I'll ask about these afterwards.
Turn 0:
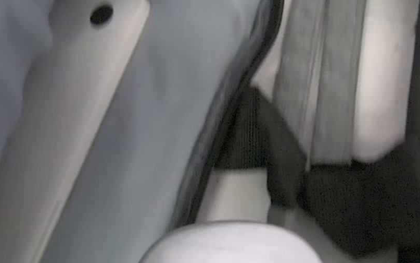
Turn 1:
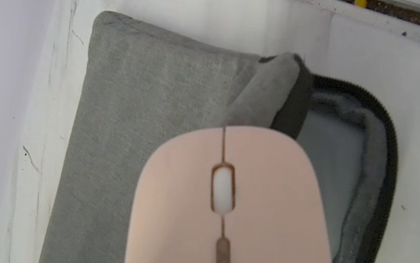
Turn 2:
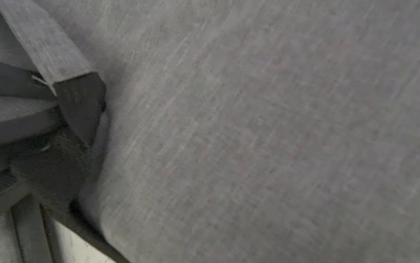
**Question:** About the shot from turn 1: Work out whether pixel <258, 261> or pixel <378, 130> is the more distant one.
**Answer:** pixel <378, 130>

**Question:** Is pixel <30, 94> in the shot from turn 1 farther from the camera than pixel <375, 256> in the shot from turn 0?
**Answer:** yes

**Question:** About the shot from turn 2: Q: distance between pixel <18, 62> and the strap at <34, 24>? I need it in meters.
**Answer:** 0.017

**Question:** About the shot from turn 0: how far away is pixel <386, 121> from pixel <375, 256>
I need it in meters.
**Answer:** 0.052

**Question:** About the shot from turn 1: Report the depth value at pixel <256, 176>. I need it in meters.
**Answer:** 0.094

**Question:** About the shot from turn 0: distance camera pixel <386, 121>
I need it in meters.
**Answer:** 0.145

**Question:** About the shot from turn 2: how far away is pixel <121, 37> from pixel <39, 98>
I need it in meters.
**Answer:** 0.044

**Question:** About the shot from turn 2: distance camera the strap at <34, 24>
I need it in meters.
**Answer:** 0.160

